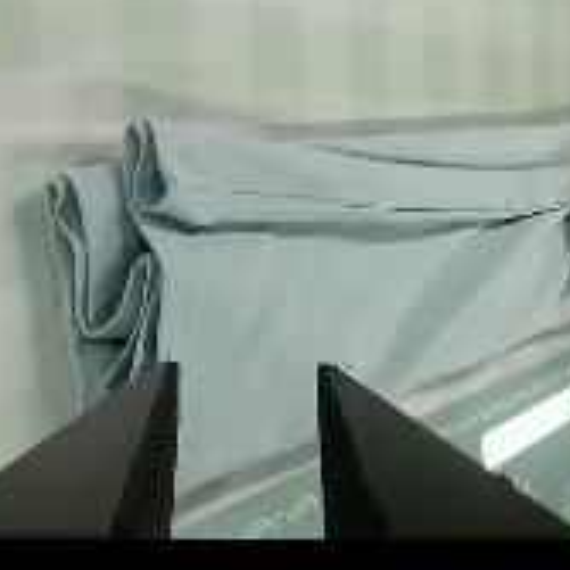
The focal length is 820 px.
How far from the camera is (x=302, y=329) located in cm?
41.7

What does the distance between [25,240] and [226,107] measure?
0.124 m

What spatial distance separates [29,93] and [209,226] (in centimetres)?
10.0

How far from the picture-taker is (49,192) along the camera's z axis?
1.008ft

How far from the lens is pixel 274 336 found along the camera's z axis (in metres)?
0.399

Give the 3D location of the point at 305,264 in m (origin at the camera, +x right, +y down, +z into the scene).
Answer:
(0.010, -0.010, 0.418)

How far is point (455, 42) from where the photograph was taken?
538 millimetres

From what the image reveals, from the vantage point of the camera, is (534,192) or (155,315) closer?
(155,315)

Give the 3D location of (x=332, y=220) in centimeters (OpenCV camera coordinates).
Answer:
(2.5, -3.4, 43.2)

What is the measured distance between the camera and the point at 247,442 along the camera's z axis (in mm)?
392

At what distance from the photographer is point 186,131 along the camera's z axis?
35.0cm

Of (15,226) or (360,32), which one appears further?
(360,32)

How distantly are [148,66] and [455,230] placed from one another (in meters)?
0.261

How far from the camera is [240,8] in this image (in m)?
0.387

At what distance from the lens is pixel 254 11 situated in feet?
1.291

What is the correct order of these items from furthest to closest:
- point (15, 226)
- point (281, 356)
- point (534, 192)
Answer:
point (534, 192) → point (281, 356) → point (15, 226)

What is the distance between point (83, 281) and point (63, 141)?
0.180 ft

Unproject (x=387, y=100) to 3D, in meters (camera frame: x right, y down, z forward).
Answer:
(0.060, -0.108, 0.479)

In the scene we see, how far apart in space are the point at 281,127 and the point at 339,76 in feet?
0.195

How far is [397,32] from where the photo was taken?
0.486 metres

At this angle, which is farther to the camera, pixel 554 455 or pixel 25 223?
pixel 554 455

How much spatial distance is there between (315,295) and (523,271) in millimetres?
242

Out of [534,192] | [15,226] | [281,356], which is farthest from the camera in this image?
[534,192]
